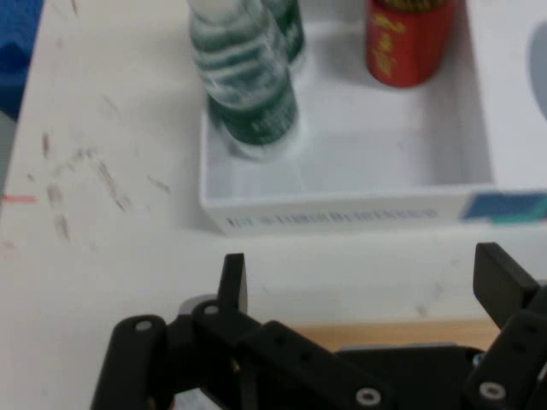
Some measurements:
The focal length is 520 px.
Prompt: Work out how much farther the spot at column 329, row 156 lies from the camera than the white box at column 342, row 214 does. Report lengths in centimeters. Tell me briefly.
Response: That's about 6 cm.

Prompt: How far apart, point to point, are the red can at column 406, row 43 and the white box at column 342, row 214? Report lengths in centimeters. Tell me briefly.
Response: Approximately 13 cm.

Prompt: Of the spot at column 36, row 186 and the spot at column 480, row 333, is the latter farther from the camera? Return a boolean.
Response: False

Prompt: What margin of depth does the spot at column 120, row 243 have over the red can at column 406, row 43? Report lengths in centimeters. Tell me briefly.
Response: 6 cm behind.

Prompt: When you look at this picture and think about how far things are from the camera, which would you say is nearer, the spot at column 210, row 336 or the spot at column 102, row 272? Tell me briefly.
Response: That's the spot at column 210, row 336.

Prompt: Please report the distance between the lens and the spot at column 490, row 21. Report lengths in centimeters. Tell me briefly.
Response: The depth is 37 cm.

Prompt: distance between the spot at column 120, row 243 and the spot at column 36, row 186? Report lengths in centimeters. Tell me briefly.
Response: They're about 10 cm apart.

